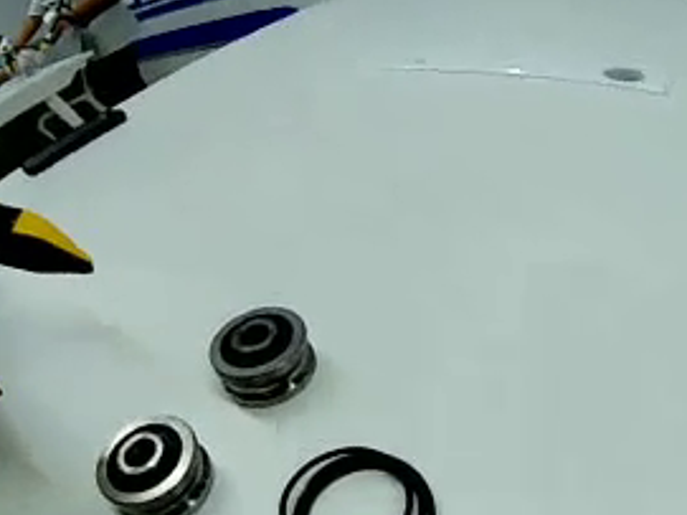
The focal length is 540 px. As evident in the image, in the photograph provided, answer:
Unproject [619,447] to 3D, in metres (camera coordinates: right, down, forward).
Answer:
(0.097, 0.061, 0.158)

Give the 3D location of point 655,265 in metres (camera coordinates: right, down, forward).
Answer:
(0.149, 0.000, 0.225)

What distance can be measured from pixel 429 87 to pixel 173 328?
328 millimetres

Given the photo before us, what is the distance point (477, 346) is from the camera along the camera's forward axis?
0.694ft

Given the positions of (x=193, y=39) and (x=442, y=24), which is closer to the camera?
(x=442, y=24)

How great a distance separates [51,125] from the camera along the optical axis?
194.4 cm

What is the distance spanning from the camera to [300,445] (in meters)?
0.189

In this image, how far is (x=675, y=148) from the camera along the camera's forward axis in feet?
1.002

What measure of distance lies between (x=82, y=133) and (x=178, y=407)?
0.548m

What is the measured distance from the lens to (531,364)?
0.198 meters

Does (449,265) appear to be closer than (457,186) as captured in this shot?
Yes

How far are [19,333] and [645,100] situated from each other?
0.493 m

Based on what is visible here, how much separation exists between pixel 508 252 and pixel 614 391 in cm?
9.5

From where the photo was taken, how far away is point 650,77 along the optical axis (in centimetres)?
40.9

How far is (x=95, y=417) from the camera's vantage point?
0.724 feet

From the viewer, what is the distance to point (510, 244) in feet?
0.854

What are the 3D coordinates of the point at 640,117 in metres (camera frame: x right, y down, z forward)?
(0.225, -0.107, 0.350)

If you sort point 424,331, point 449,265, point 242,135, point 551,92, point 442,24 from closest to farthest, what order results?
point 424,331, point 449,265, point 551,92, point 242,135, point 442,24

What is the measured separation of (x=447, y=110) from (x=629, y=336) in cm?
26.9

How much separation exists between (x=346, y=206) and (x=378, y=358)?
130 millimetres

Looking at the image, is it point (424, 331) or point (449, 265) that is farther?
point (449, 265)

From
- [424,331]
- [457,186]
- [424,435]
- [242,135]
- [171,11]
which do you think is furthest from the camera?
[171,11]

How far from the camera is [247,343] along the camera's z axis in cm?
21.3
